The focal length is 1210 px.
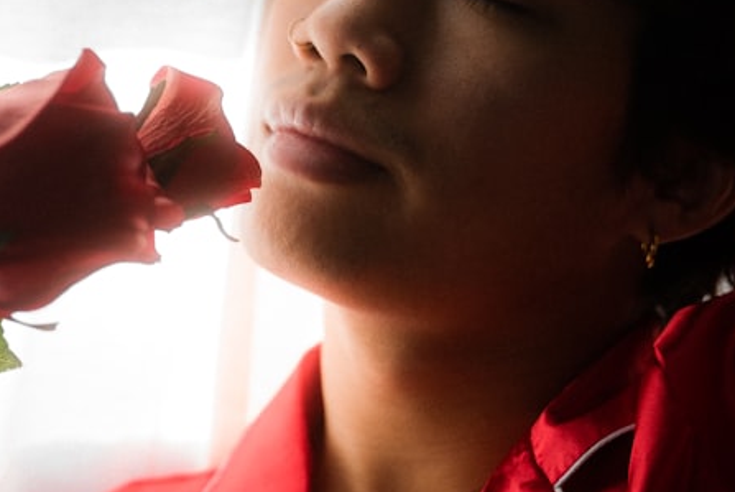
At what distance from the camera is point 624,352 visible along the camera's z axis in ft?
2.87

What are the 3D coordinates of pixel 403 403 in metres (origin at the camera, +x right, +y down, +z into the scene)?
(0.03, 0.12, 0.91)

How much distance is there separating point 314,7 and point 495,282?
0.76 feet

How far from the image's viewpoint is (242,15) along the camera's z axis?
0.99 m

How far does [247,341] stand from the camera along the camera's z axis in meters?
1.11

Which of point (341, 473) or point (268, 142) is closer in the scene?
point (268, 142)

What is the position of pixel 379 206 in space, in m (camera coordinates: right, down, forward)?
(0.01, -0.03, 0.77)

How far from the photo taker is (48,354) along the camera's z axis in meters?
1.00

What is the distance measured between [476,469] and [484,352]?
9 centimetres

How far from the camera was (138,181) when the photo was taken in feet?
1.28

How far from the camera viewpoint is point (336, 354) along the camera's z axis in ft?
3.14

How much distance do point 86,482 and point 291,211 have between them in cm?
42

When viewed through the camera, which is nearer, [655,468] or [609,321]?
[655,468]

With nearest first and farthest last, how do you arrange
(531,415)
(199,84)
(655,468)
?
(199,84) → (655,468) → (531,415)

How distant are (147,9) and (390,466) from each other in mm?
406

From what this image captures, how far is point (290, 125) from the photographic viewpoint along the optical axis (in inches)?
30.6

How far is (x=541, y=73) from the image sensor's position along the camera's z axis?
79 centimetres

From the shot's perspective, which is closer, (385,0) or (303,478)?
(385,0)

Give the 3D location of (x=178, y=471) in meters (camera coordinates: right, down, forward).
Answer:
(-0.17, 0.20, 1.10)

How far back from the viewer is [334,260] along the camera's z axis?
0.77 metres

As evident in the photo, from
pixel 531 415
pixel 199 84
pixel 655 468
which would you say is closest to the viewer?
pixel 199 84

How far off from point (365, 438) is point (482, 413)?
0.10 meters

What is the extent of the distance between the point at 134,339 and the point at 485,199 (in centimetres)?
38
